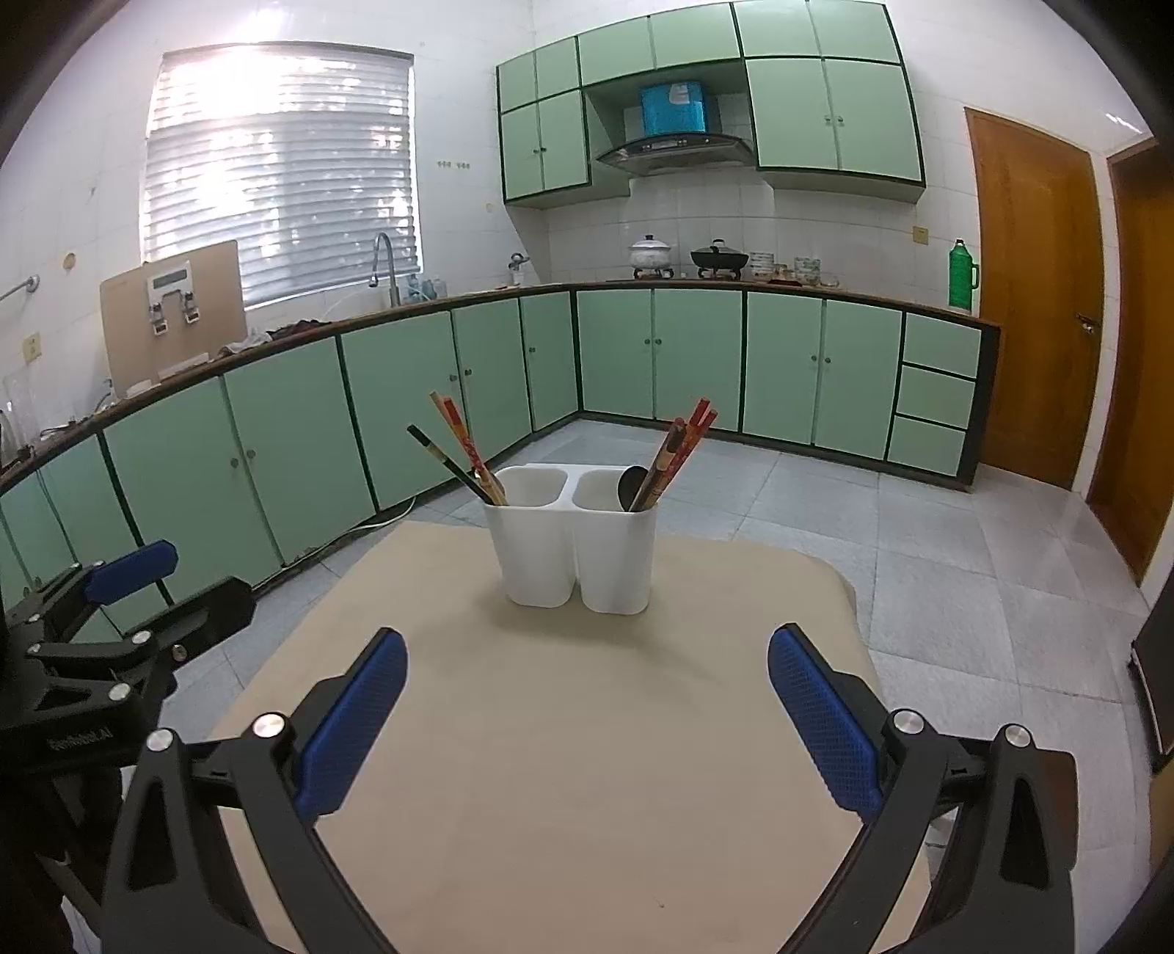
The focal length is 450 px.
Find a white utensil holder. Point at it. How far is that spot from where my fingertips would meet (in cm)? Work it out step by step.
Where the fingertips would meet: at (591, 623), depth ≈ 12.9 cm
White utensil holder: at (564, 525), depth ≈ 37.7 cm
Forward = object depth − fingertip depth = 37.7 − 12.9 = 24.8 cm
Right of the fingertips ≈ -2.0 cm
Down from the fingertips ≈ -1.5 cm
Straight-line distance = √(forward² + right² + down²) = √(24.8² + (-2.0)² + (-1.5)²) = 24.9 cm
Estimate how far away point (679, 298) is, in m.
1.987
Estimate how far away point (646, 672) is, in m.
0.354
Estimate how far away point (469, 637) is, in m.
0.401
